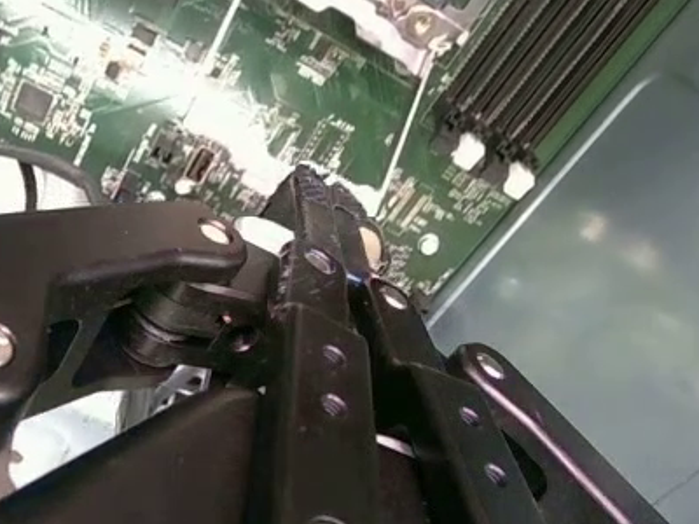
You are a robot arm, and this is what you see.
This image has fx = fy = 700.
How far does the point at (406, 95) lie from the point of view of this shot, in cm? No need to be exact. about 23cm
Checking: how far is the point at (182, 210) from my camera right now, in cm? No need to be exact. about 11cm
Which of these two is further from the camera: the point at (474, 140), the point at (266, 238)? the point at (474, 140)
